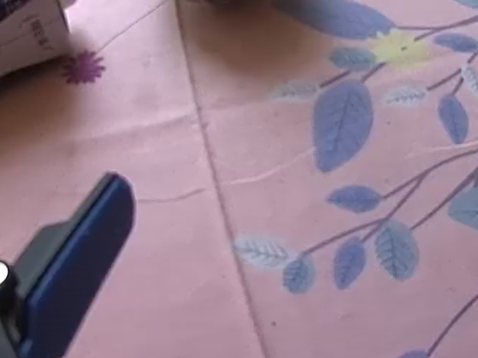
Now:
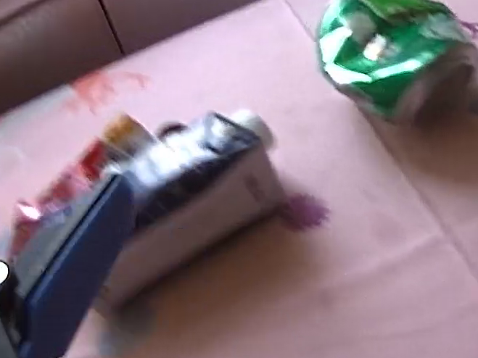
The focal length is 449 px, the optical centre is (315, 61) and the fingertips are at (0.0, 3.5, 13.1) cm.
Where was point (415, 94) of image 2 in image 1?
out of view
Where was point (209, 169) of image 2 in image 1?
out of view
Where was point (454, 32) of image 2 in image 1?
out of view
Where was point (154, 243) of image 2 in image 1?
out of view
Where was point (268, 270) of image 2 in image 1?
[36, 115]
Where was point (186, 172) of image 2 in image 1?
out of view
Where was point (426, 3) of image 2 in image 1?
out of view
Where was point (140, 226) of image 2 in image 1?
out of view
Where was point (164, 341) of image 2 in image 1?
out of view
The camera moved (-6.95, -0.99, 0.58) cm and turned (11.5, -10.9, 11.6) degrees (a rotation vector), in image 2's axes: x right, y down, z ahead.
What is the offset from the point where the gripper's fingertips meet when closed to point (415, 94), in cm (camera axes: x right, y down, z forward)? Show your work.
Match in image 1: out of view, so can't triangulate
Depth by eye ≈ 22.9 cm
Right of the camera = (x − centre x) × depth ÷ focal length = (415 − 315) × 22.9 ÷ 449 = 5.1 cm
Down from the camera = (y − centre y) × depth ÷ focal length = (94 − 61) × 22.9 ÷ 449 = 1.7 cm
Offset = (right, down, depth) − fingertips = (5.1, 1.7, 22.9) − (0.0, 3.5, 13.1) = (5.1, -1.8, 9.8) cm
Is that point where the fingertips would close? no
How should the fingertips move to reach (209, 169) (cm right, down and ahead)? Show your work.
Match in image 1: out of view, so can't triangulate
Depth by eye ≈ 20.1 cm
Right of the camera ≈ -4.9 cm
Down from the camera ≈ 5.1 cm
Offset = (right, down, depth) − fingertips = (-4.9, 5.1, 20.1) − (0.0, 3.5, 13.1) = (-4.9, 1.6, 7.0) cm
Is that point where the fingertips would close? no
